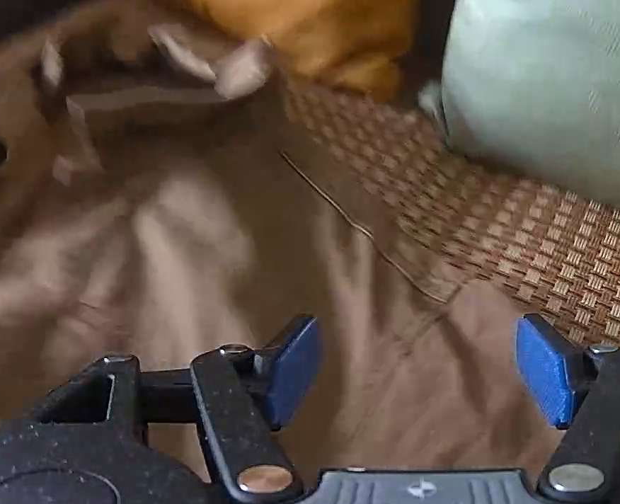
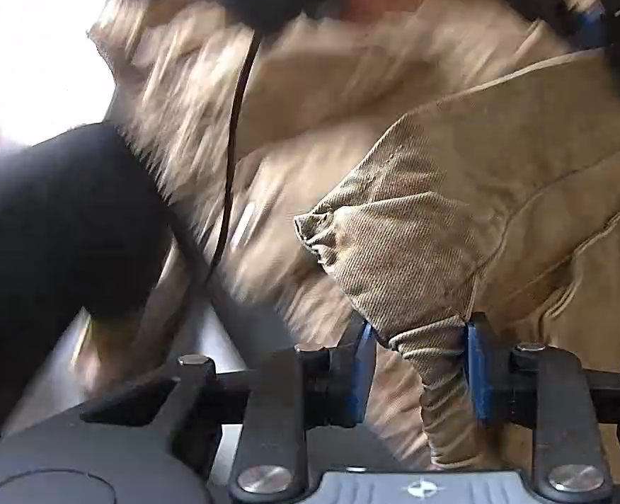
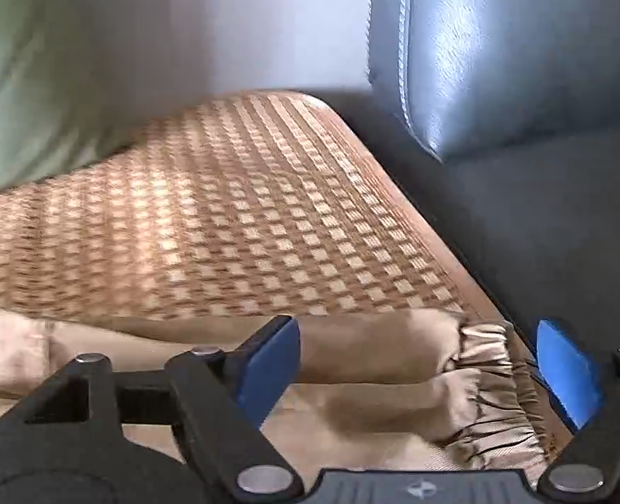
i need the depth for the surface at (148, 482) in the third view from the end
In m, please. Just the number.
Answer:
0.061
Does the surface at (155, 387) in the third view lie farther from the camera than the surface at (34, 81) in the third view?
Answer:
no
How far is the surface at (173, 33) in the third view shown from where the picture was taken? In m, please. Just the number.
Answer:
0.531
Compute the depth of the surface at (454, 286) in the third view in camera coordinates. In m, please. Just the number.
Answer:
0.287
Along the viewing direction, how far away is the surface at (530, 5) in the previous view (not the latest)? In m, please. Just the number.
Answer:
0.241
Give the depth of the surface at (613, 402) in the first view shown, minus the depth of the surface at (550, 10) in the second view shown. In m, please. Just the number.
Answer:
-0.166
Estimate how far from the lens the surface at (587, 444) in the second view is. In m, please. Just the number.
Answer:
0.062
